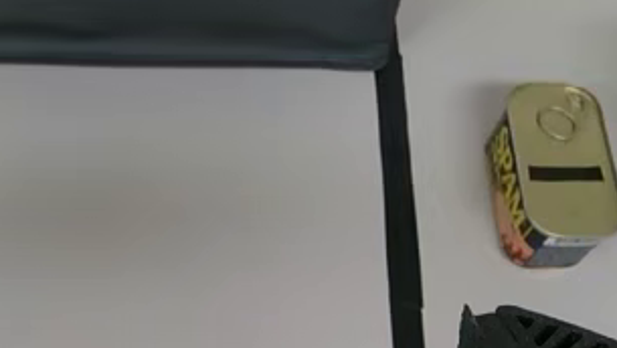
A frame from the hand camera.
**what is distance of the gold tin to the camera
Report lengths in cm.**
44.0 centimeters

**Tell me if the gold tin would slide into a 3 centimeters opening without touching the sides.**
no

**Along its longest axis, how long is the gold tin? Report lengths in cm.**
10.8 centimeters

